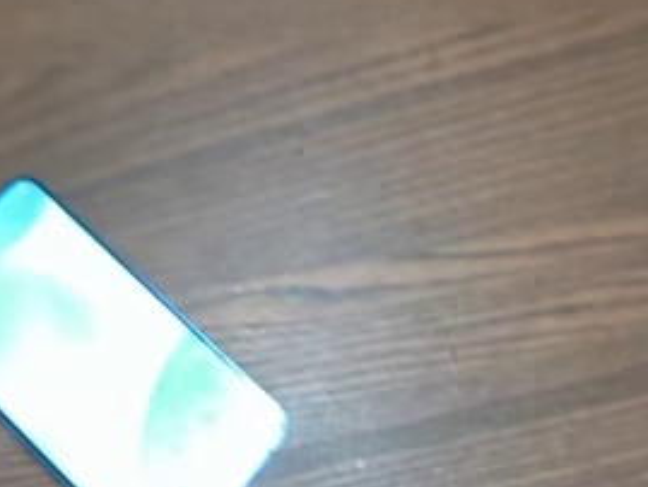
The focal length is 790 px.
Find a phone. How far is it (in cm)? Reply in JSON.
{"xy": [128, 403], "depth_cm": 30.9}
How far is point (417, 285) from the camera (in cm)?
36.2
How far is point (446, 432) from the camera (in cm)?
33.5
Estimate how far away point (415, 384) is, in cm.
34.1
